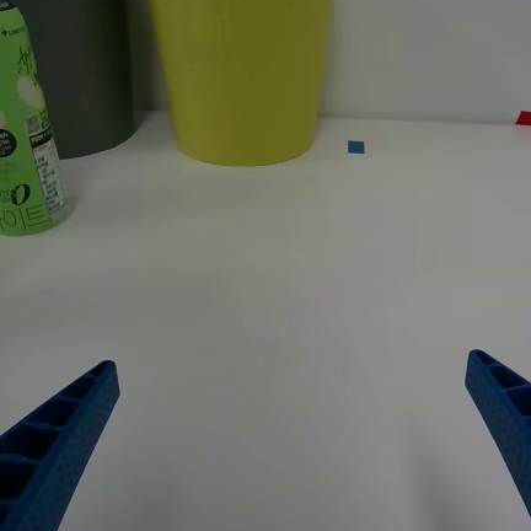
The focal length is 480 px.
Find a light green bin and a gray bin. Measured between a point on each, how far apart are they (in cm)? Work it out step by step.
Light green bin: pixel (240, 26), depth ≈ 42.0 cm
Gray bin: pixel (64, 21), depth ≈ 44.2 cm
Offset across the image ≈ 16.6 cm
Depth offset = 44.2 - 42.0 = 2.2 cm
Straight-line distance = √(offset across the image² + depth offset²) = √(16.6² + 2.2²) = 16.7 cm
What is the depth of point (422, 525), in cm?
19.8
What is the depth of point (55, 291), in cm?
31.9
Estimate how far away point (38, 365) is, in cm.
26.5
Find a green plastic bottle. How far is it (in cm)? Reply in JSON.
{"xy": [25, 137], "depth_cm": 34.4}
